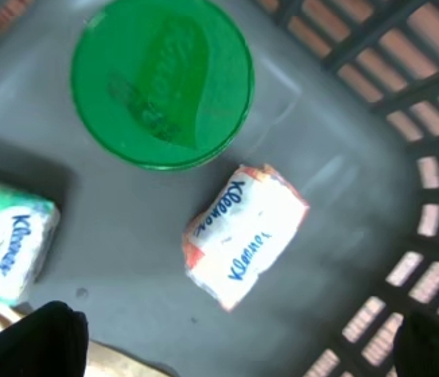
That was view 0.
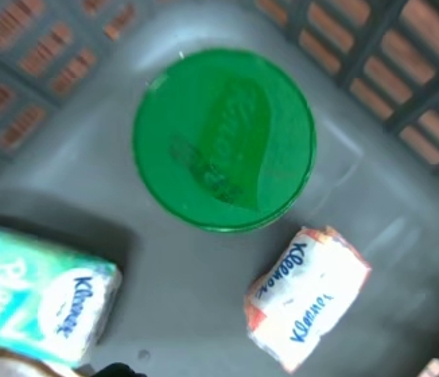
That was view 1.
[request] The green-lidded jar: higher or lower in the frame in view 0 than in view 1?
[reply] Higher.
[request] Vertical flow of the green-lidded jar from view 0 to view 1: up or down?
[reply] Down.
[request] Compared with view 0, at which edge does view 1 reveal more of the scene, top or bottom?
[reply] Top.
